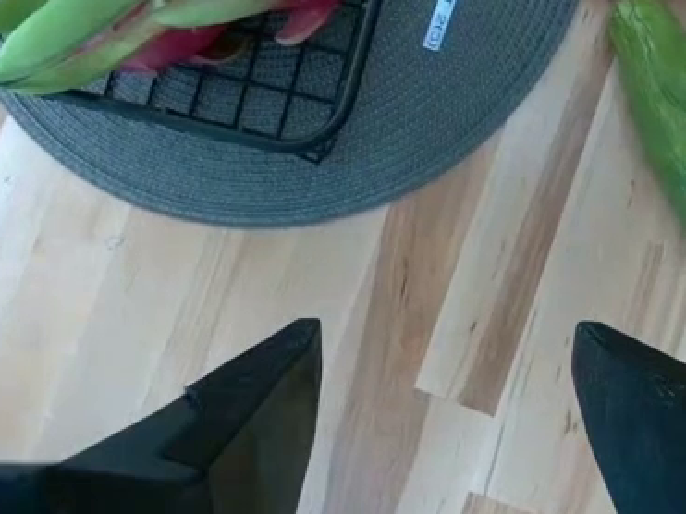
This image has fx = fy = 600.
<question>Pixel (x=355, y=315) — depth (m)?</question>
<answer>Maybe 0.317 m.</answer>
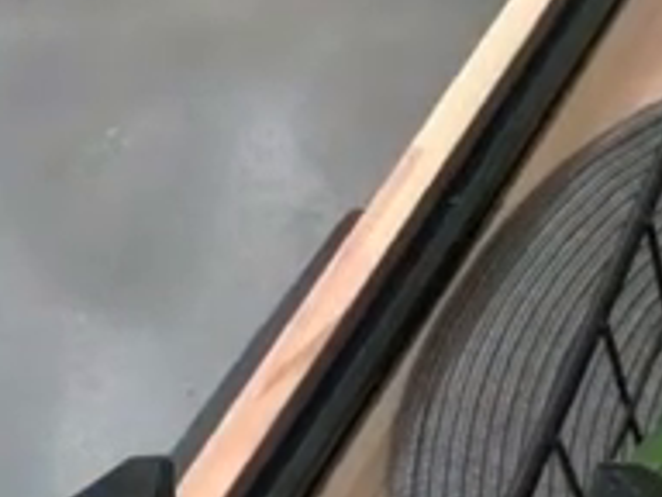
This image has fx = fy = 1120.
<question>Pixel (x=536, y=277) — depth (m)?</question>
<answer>Maybe 0.387 m.</answer>
